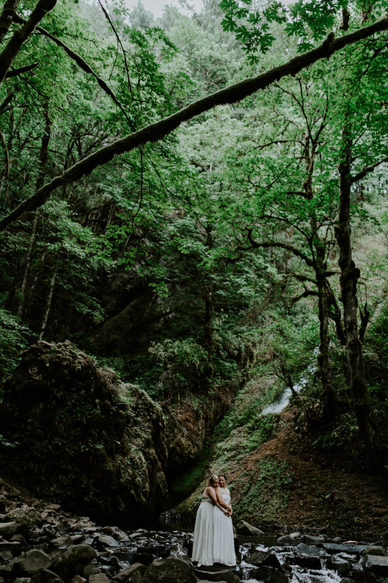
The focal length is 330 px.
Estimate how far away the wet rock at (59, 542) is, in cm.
525.8
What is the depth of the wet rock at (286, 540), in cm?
664.8
